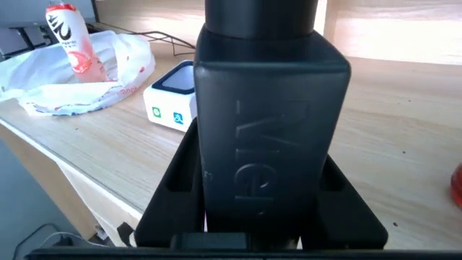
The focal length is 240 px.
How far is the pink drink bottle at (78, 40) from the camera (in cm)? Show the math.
Actual size: about 5.8 cm
Endpoints: (64, 48), (88, 35)
Size in the image = sqrt((88 - 64)^2 + (48 - 35)^2) = 27 px
Distance from the camera = focal length * actual size / size in the image = 240 * 5.8 / 27 = 51.6 cm
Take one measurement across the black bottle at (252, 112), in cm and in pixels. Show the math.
Actual size: about 3.5 cm
Endpoints: (198, 112), (339, 112)
Size in the image = 339 - 198 = 141 px
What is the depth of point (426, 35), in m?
0.420
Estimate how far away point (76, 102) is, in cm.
44.0
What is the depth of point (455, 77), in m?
0.382
